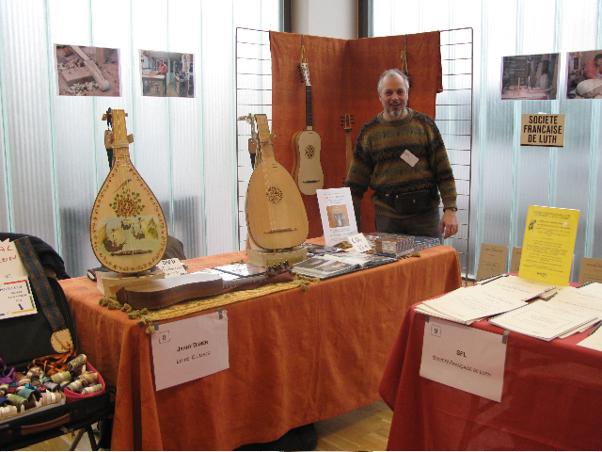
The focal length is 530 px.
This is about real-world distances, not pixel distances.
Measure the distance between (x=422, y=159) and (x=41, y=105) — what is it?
192cm

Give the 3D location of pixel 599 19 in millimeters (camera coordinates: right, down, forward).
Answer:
(1564, -1081, 2783)

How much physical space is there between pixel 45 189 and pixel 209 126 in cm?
102

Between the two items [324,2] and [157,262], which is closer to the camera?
[157,262]

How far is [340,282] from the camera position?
5.87 feet

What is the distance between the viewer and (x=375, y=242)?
213 cm

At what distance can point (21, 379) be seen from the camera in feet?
4.35

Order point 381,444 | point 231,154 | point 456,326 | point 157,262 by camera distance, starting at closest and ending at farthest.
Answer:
point 456,326, point 157,262, point 381,444, point 231,154

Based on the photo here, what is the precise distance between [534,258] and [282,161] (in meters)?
1.82

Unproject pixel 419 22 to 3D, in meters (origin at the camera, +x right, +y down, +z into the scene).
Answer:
(0.77, -1.32, 3.46)

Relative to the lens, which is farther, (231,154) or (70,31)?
(231,154)

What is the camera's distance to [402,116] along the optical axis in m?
2.46

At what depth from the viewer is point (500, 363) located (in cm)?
115

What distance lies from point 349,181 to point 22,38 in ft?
5.75

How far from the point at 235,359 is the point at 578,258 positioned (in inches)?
90.2

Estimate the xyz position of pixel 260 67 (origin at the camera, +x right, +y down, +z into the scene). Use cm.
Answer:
(-27, -104, 349)

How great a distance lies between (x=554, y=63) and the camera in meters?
2.83

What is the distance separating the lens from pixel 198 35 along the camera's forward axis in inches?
125

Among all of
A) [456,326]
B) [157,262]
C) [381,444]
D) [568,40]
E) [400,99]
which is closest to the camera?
[456,326]

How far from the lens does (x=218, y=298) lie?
1511 millimetres

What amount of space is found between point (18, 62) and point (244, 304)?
1931 millimetres

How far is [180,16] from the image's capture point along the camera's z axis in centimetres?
309

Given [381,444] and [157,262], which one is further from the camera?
[381,444]
